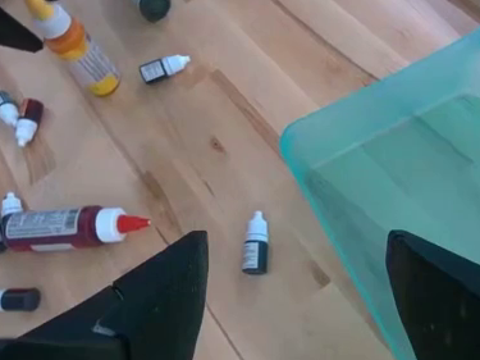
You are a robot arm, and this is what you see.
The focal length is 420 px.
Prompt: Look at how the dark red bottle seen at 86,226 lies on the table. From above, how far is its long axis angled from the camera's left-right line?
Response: 2 degrees

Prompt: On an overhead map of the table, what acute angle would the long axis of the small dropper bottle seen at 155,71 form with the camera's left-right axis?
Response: 21 degrees

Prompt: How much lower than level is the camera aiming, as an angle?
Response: 64 degrees

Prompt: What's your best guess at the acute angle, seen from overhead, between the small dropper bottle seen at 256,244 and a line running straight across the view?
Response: 86 degrees

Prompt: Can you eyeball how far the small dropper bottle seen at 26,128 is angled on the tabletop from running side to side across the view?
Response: 81 degrees

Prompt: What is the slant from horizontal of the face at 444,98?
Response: 0 degrees

